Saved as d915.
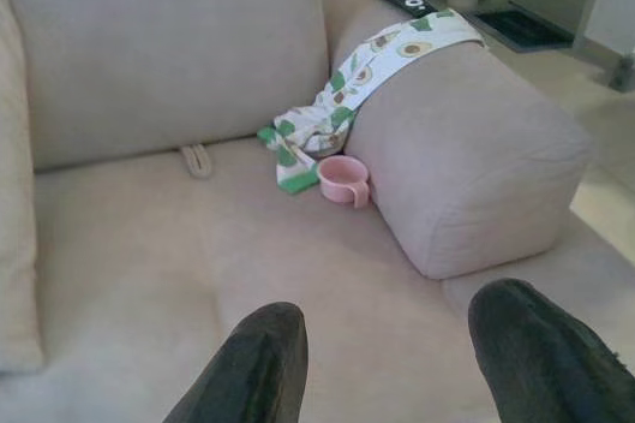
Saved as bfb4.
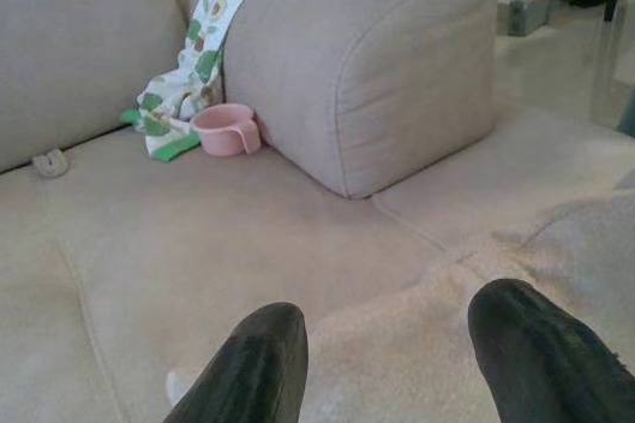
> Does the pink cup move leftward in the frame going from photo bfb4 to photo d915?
no
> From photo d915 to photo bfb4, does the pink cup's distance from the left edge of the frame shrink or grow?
shrink
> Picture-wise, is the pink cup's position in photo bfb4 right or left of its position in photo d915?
left
